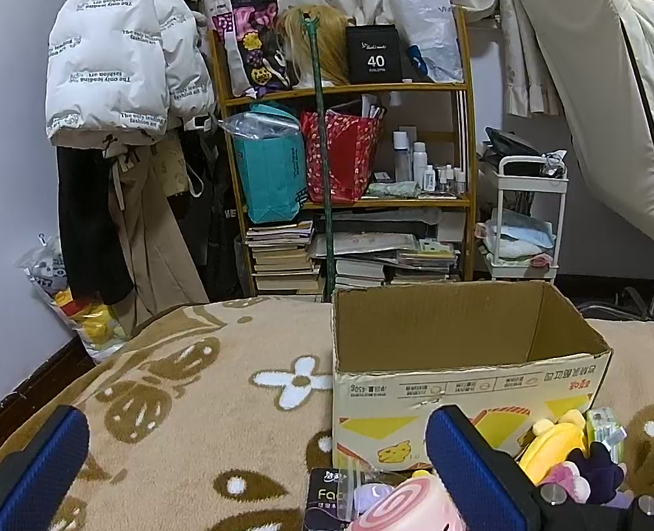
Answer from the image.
Query: How far off is the pink swirl-roll plush at (406,528) from the brown flower-patterned blanket at (159,454)? Roughly is fine.
Result: roughly 0.25 metres
Query: How far off is the black box at (374,54) from the dark packet at (325,506)? Roughly is fine.
Result: roughly 1.03 metres
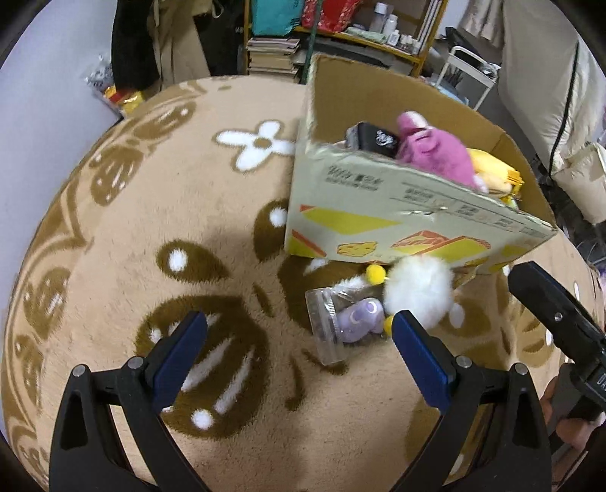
Query: How far off is the cardboard box at (379,212) from the patterned rug at (171,212)? Roughly is fine.
Result: roughly 0.18 metres
Query: How far off is pixel (299,352) from pixel (286,315)? Roughly is fine.
Result: roughly 0.03 metres
